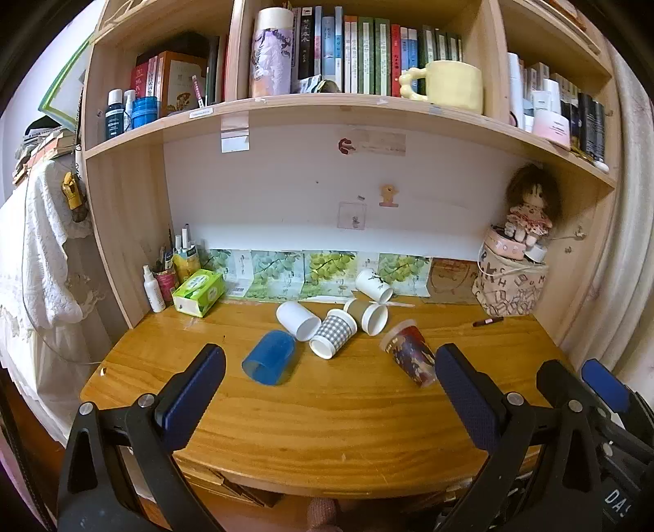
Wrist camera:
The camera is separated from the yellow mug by 25.3 centimetres.
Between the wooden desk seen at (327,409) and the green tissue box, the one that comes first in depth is the wooden desk.
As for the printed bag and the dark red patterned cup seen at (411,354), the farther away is the printed bag.
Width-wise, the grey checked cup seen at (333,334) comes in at 6.1 centimetres.
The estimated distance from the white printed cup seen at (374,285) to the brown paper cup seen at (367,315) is 13.7 centimetres.
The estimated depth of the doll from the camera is 48.4 centimetres.
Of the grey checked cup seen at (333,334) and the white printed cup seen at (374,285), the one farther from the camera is the white printed cup.
